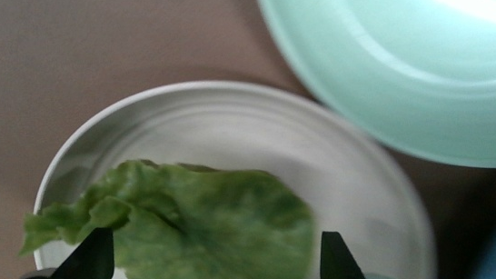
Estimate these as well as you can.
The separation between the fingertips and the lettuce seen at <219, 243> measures 14 millimetres.
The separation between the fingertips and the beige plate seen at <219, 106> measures 66 millimetres.
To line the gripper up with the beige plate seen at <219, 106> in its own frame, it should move 1 millimetre right and 66 millimetres up.
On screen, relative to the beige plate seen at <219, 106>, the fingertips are lower.
